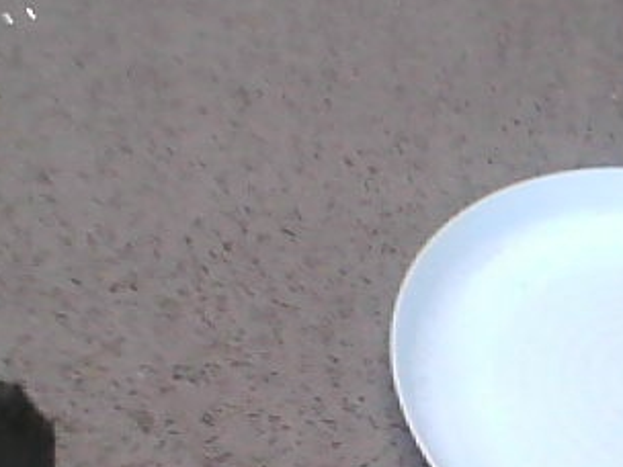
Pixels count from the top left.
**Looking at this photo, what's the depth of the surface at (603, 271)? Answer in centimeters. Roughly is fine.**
37 centimeters

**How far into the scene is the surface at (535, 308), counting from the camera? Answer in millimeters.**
360 millimeters

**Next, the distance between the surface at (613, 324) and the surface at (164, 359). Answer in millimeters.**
158 millimeters

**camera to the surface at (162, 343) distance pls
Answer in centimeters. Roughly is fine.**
35 centimeters

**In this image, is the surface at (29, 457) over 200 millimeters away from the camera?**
no

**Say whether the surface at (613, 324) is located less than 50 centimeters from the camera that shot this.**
yes

